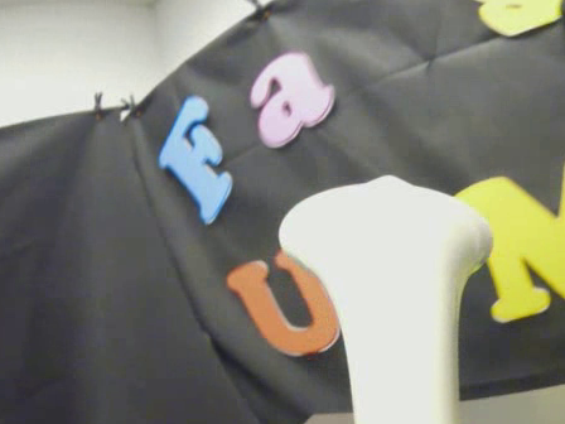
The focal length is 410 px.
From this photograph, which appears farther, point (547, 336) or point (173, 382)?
point (173, 382)

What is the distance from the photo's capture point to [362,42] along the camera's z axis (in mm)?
793

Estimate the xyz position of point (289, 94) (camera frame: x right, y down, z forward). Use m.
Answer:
(-0.001, -0.306, 0.897)

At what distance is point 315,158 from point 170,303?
22.48 inches

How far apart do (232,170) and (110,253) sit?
1.308 ft

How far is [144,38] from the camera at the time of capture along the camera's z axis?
138.9 centimetres

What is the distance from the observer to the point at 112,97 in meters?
1.21

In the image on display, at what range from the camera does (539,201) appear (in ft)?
2.00

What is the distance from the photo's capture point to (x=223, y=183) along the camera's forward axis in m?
1.01

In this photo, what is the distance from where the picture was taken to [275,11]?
92.1 cm

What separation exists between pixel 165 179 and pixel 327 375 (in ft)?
2.45

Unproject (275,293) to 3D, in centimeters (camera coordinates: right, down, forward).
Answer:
(-2.1, 22.3, 97.9)

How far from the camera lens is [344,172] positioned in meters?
0.84

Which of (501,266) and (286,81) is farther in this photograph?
(286,81)

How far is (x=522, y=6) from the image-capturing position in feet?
1.91

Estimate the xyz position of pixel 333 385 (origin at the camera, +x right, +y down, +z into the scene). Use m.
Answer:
(0.106, 0.487, 0.918)

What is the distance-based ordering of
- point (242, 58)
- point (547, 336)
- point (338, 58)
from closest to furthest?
point (547, 336)
point (338, 58)
point (242, 58)

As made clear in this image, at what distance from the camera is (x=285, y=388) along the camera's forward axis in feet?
3.17

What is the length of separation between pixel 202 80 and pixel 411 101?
60.0 cm

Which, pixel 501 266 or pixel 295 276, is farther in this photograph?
pixel 295 276

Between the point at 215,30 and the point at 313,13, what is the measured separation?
39.1 cm

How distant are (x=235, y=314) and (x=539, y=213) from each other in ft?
2.55

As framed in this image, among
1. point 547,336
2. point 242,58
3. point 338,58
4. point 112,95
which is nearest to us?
point 547,336
